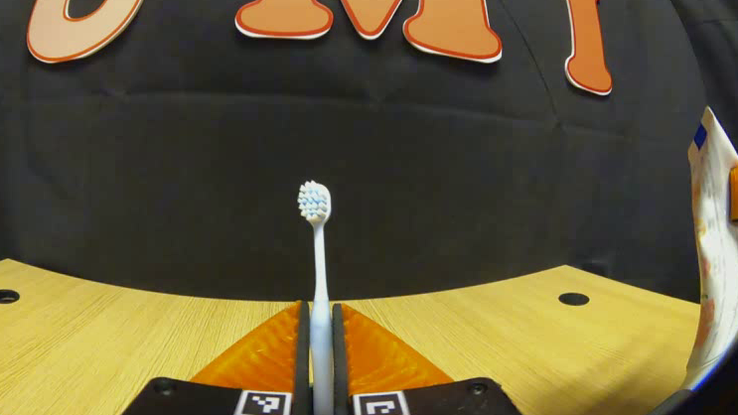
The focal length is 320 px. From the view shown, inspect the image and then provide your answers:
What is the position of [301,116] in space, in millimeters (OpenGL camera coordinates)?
(-82, 127, -370)

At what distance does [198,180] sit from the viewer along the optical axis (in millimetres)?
369

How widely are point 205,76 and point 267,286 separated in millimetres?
345

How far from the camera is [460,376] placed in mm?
307

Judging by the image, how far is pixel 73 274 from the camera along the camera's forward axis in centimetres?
36.8

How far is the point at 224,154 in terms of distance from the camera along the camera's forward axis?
1.200ft

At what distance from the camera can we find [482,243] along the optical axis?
19.93 inches

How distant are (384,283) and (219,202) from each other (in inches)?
11.20

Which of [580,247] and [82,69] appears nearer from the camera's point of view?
[82,69]

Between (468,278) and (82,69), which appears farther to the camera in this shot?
(468,278)

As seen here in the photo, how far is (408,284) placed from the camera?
0.503 m

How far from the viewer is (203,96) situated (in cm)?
33.6

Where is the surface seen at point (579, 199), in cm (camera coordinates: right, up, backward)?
(42.3, 0.2, -53.5)

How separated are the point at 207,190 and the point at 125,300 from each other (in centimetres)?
24.9

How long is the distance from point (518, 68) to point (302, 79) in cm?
33.9

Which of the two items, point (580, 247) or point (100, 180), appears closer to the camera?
point (100, 180)

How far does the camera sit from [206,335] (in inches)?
13.36
